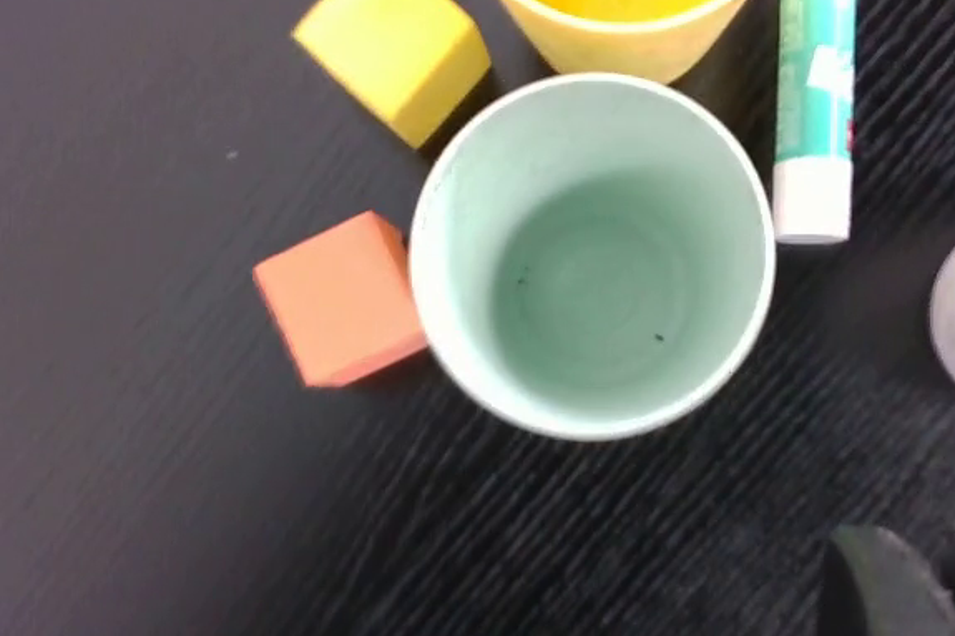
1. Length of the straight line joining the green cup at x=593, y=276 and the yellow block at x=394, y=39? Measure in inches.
3.3 in or so.
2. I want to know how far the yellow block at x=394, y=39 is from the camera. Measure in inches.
Looks like 10.7 in.
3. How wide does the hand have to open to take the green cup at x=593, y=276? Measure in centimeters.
It's about 7.2 cm across.
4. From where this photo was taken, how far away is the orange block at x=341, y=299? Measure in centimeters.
I'd estimate 27.1 cm.
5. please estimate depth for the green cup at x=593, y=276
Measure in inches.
11.1 in or so.
